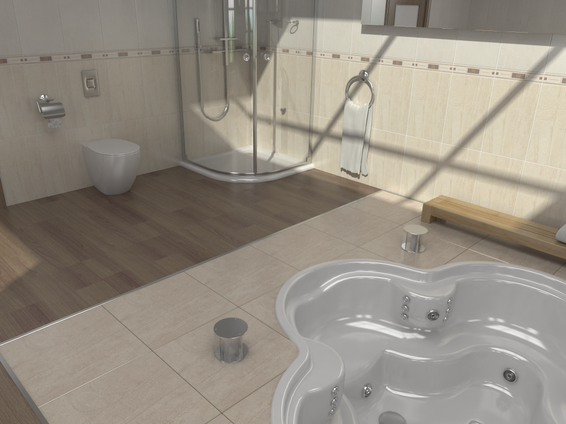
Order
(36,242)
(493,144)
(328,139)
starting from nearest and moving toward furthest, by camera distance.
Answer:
(36,242) < (493,144) < (328,139)

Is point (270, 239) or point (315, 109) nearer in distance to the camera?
point (270, 239)

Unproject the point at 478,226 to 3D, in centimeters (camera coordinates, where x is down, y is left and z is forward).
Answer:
(9, -129, 324)

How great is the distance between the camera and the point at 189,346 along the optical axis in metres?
2.21

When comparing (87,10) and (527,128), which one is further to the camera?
(87,10)

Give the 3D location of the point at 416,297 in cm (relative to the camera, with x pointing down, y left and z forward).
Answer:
(48, -75, 274)

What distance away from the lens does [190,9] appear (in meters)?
3.97

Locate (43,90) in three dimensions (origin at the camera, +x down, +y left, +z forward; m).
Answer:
(-0.90, 1.76, 3.61)

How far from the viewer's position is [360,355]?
2.78 m

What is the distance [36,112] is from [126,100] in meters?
0.72

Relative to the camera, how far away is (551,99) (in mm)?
3041

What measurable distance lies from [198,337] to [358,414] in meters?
1.05

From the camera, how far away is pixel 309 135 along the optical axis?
14.9ft

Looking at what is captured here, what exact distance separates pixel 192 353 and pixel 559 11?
108 inches

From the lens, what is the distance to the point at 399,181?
13.1 ft

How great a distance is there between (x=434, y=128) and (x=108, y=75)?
258cm

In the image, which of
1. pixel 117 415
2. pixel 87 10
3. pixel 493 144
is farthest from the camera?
pixel 87 10

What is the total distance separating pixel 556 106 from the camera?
304cm

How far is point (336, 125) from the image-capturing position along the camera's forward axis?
4325 mm

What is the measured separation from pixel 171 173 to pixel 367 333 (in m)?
2.38

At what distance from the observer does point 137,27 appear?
398 centimetres

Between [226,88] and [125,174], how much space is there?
107 cm

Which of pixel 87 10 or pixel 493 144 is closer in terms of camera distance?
pixel 493 144
